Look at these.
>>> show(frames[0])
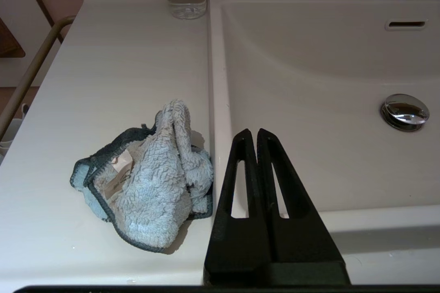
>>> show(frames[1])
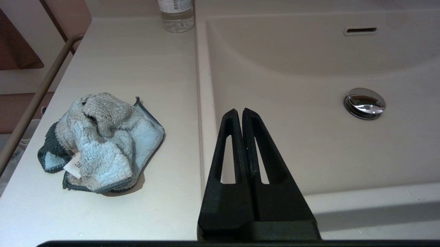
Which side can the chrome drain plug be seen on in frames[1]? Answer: right
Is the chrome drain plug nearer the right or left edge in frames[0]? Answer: right
